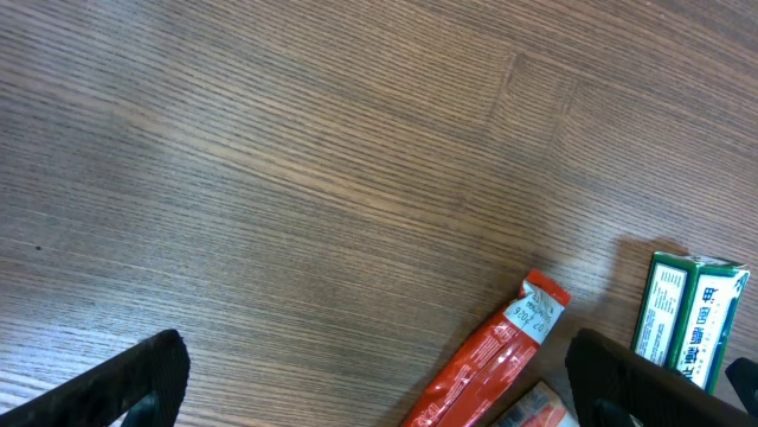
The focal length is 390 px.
fingertip offset to the slim red packet at (475, 378) (centimetres): 5 to the right; 9 down; 7 forward
finger-to-green snack packet at (695, 284) gap (centimetres): 19
